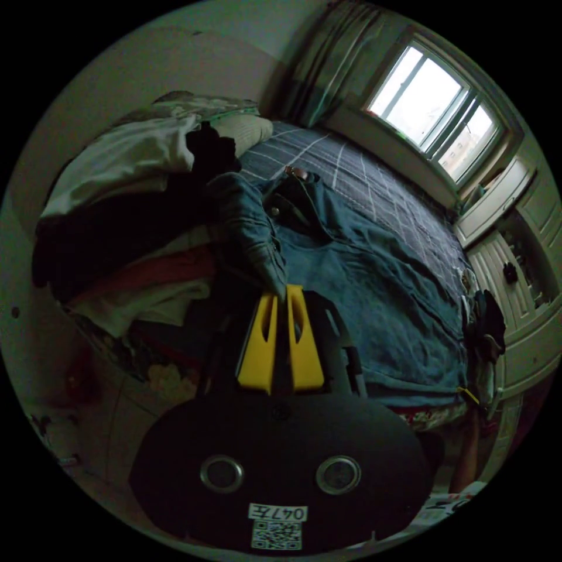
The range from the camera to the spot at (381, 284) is 33cm.
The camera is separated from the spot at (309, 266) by 29cm.
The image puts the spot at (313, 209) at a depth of 33cm.
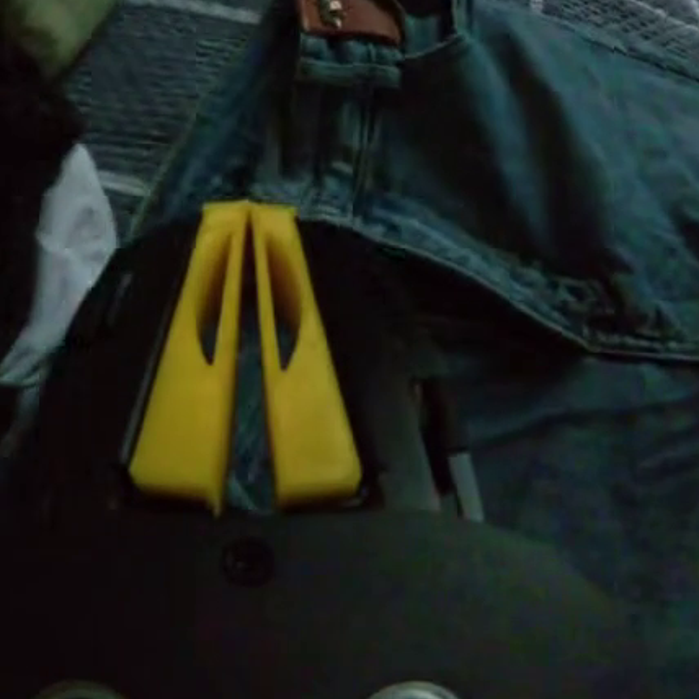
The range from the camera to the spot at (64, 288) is 16cm.
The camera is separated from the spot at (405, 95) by 23cm.
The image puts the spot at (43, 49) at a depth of 20cm.
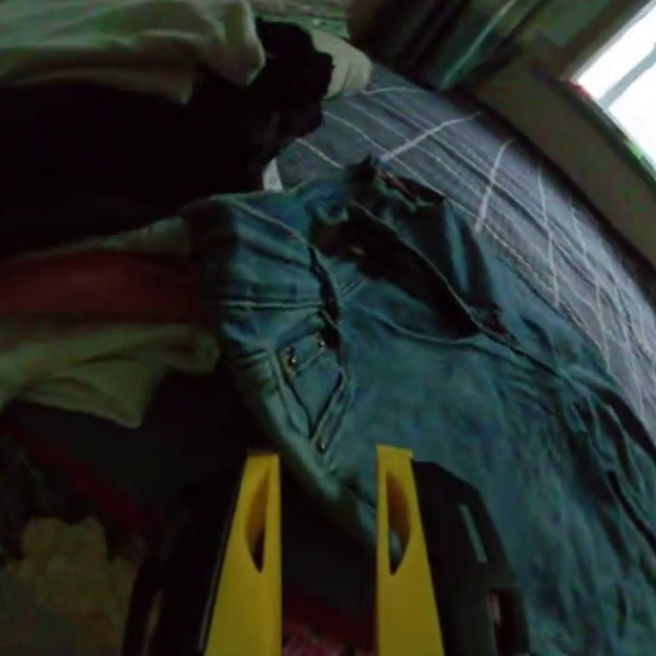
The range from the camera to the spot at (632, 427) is 50cm.
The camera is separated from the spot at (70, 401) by 16cm.
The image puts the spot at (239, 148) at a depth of 20cm.
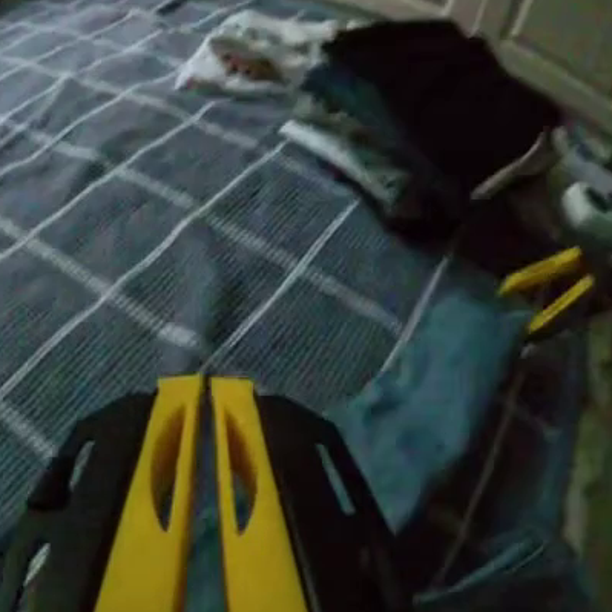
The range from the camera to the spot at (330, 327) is 53cm.
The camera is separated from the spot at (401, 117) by 57cm.
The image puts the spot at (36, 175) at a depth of 59cm.
